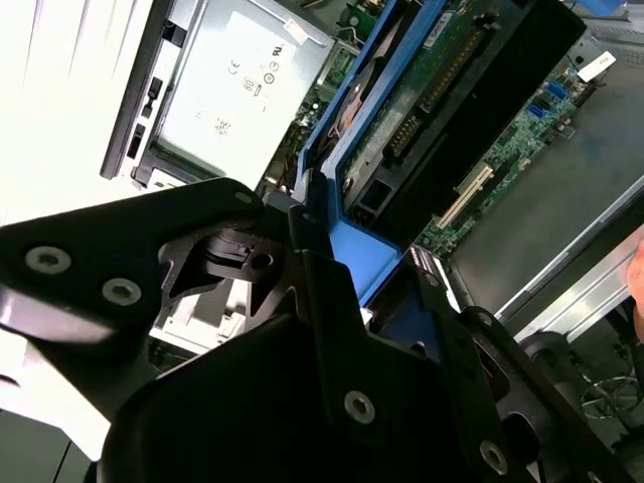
> the surface at (245, 418) further from lens than the surface at (382, 318)
Yes or no?
no
> Please report the distance between the lens and the surface at (246, 107). Reply in plain English.
Depth: 0.266 metres.
> Farther one, the surface at (550, 453) or the surface at (483, 229)? Reply in plain English.
That's the surface at (483, 229).
> Work out how far the surface at (357, 308) is from the camera's viewpoint. Reply in plain English.
About 0.090 metres.
> If I drew a straight line from the surface at (245, 418) to the surface at (382, 318), how long would it be? Reply in plain English.
Somewhere around 0.078 metres.
> Along the viewing direction, how far away is the surface at (496, 310)? Reply in plain English.
Somewhere near 0.347 metres.
> How far is it from the surface at (246, 107) over to the surface at (550, 453)? Reply in plain English.
Roughly 0.246 metres in a straight line.
> I want to know how far the surface at (357, 308) is from the surface at (496, 310). Reply in plain English.
Estimated: 0.299 metres.
